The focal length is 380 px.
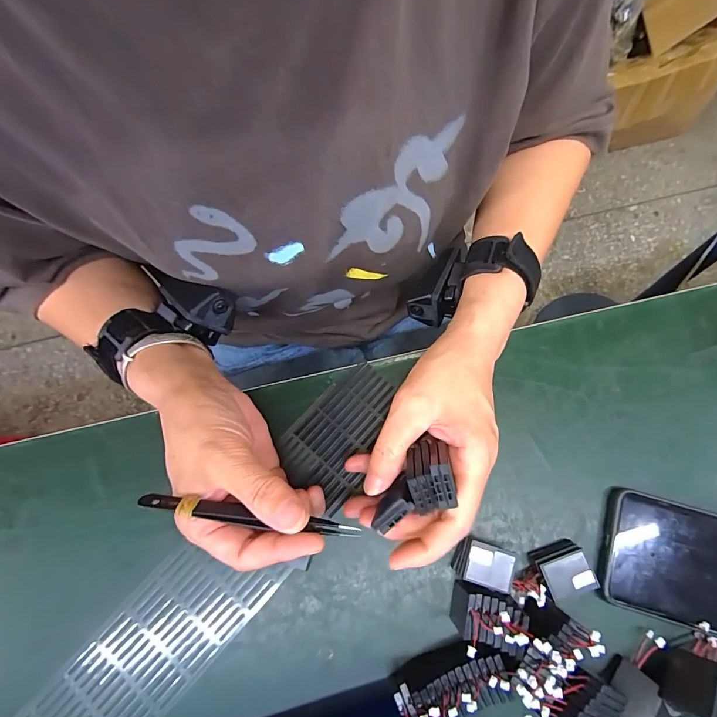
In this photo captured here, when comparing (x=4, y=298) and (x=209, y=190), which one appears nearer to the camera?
(x=209, y=190)

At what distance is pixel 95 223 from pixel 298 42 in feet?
0.55

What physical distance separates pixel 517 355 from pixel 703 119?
1.47 metres

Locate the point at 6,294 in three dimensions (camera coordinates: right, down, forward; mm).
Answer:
(-264, -44, 319)

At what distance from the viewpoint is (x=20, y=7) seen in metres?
0.17

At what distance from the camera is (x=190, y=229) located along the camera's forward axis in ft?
0.83

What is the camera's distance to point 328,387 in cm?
29.5

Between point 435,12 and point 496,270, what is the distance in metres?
0.14

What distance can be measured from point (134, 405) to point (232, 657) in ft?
3.20

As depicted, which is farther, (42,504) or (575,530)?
(42,504)

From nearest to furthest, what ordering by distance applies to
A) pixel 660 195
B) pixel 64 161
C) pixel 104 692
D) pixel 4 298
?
pixel 64 161 → pixel 104 692 → pixel 4 298 → pixel 660 195

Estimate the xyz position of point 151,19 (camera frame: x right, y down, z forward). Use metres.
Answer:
(-0.079, -0.130, 0.169)

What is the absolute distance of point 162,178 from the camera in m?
0.22

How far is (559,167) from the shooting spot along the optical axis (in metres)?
0.29

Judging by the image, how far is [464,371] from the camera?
0.724 ft

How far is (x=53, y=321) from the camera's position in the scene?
317mm

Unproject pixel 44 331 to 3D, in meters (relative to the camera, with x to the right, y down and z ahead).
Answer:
(-0.849, -0.058, 1.133)

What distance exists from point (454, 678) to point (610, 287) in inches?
43.97

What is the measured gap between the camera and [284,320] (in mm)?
428

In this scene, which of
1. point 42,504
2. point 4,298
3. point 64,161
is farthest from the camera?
point 4,298

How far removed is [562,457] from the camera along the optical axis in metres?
0.26

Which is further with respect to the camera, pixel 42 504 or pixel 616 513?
pixel 42 504

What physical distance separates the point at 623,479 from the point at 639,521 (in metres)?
0.03
